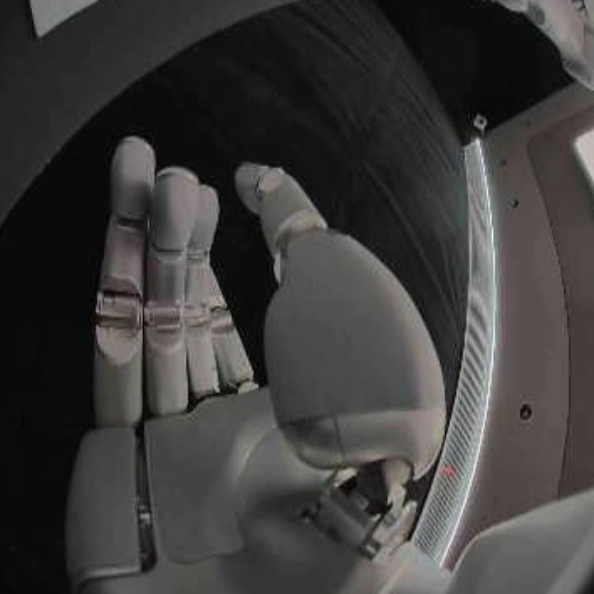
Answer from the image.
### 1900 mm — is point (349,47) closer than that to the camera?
Yes.

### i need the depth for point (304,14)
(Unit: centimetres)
89.1 cm.

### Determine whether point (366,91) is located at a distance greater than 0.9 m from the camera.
Yes.

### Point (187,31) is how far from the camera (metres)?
0.170 m.

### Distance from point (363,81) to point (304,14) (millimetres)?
488 mm.

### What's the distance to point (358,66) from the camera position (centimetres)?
111.9 cm.

